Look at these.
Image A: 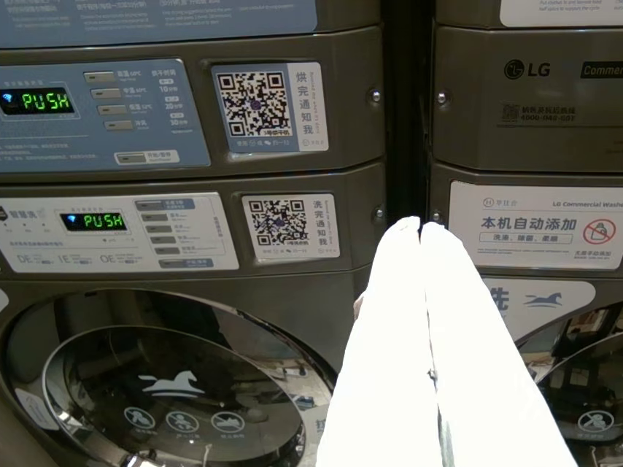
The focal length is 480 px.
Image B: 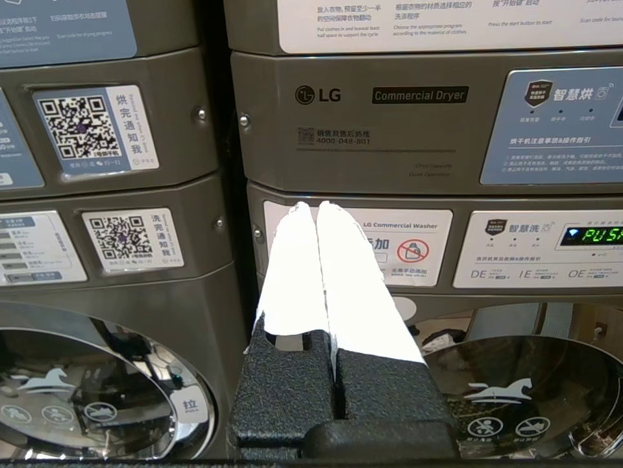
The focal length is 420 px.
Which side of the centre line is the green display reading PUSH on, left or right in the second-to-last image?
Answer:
left
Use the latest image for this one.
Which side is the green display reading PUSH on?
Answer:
right
